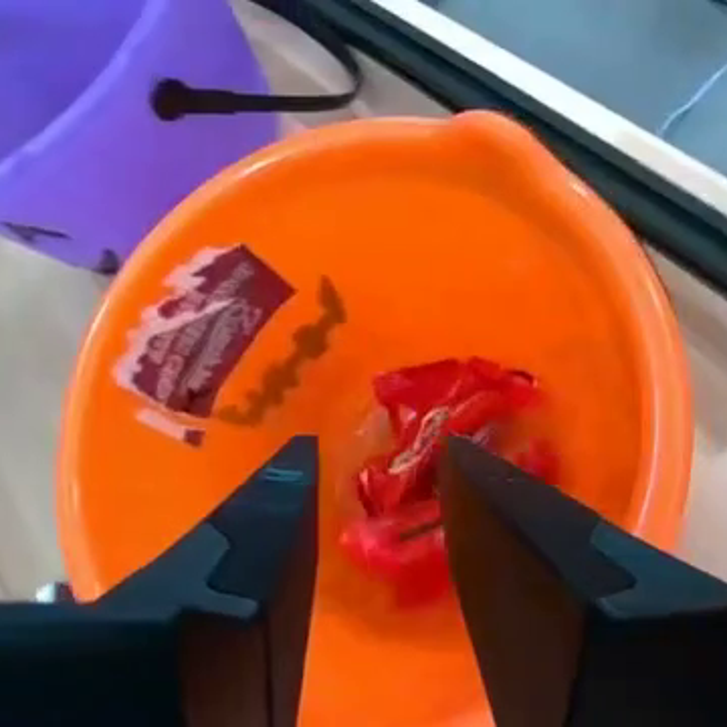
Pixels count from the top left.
Moving straight along its axis, the tool tip reaches the level of the round orange plastic bucket at (400, 243) after 12.4 cm.
In the gripper frame, the vertical correction needed to align with the round orange plastic bucket at (400, 243) is 1.5 cm up.
The lateral offset of the round orange plastic bucket at (400, 243) from the gripper fingertips is 1.2 cm right.
